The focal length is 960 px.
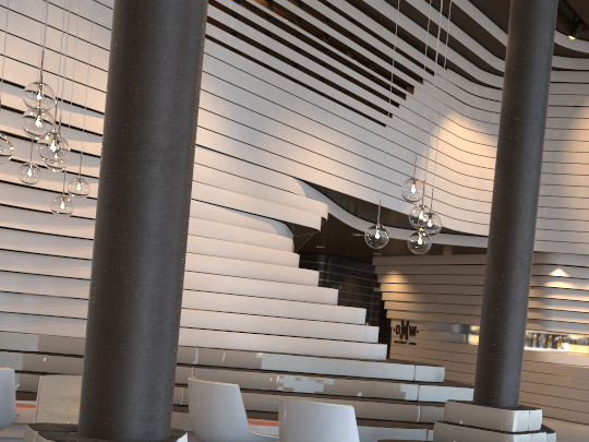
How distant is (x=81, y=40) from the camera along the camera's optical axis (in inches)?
333

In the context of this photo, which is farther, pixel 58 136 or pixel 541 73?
pixel 541 73

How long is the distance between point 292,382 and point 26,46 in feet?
12.1

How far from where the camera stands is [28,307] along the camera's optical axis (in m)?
8.81

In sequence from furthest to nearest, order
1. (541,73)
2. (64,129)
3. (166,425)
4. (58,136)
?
(64,129) > (541,73) > (58,136) > (166,425)

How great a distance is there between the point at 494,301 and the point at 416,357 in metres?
11.3

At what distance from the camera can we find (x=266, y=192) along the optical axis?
425 inches

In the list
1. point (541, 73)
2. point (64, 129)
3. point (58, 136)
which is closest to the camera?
point (58, 136)

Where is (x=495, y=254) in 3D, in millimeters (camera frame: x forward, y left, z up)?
(7675, -1616, -266)

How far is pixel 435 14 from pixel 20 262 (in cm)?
710

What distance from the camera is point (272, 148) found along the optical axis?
10.9m

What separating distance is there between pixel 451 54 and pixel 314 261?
7410 millimetres

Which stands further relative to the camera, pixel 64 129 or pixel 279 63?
pixel 279 63

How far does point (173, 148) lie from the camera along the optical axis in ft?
13.0

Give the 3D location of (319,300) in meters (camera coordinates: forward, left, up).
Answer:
(10.10, -0.26, -0.83)

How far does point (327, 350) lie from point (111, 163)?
6.00m

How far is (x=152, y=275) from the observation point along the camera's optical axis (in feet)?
12.8

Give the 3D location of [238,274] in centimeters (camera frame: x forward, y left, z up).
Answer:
(974, 56, -54)

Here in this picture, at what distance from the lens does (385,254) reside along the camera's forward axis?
763 inches

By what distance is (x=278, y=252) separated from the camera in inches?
408

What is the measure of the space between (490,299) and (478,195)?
8022 millimetres

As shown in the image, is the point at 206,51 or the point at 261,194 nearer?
the point at 206,51

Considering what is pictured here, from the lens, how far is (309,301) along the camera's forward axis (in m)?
10.0
